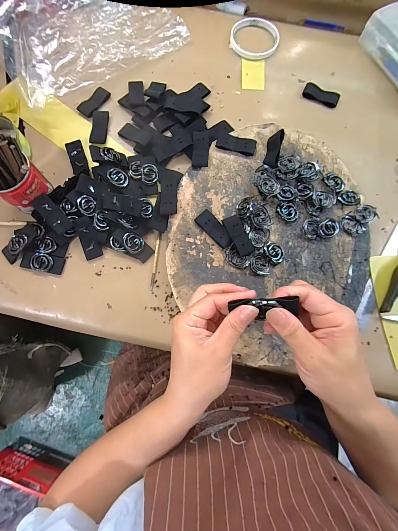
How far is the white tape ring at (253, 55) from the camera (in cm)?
44.8
